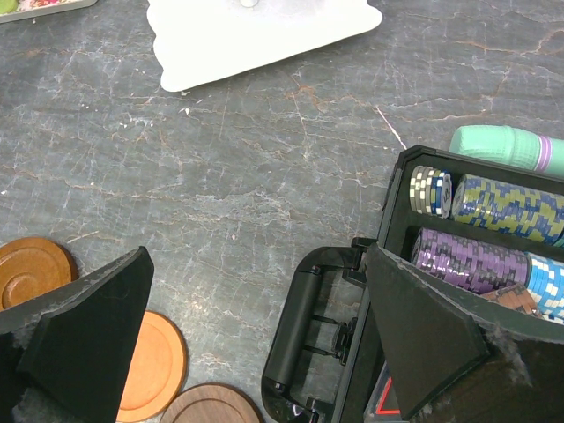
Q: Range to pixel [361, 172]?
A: Estimated at 36.9 centimetres.
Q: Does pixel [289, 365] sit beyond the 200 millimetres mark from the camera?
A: Yep
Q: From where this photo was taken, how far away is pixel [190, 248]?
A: Close to 35.7 centimetres.
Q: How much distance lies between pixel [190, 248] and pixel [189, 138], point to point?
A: Around 12.1 centimetres, point to point.
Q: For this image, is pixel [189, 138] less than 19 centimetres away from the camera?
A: Nope
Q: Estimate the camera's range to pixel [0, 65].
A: Close to 47.2 centimetres.
